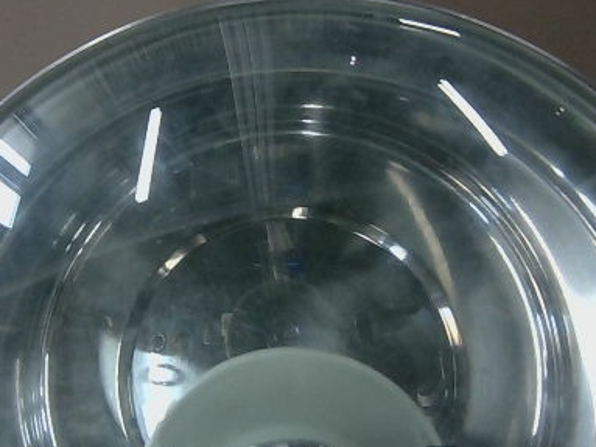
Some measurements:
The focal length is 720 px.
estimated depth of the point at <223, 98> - 8.7 in
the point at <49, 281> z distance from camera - 9.6 in
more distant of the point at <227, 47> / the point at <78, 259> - the point at <78, 259>
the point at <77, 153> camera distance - 8.7 in
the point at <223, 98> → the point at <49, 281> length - 3.5 in
